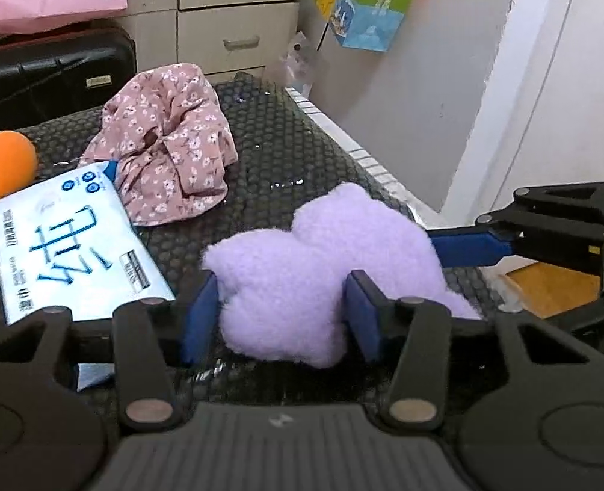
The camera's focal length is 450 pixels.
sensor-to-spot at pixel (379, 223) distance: 18.5 centimetres.
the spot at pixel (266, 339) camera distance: 15.2 centimetres.
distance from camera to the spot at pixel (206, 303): 13.5 centimetres.
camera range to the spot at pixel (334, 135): 35.0 centimetres.
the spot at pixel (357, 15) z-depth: 73.2 centimetres.
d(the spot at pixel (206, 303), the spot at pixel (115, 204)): 11.2 centimetres.
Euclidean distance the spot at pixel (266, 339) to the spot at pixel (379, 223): 6.9 centimetres.
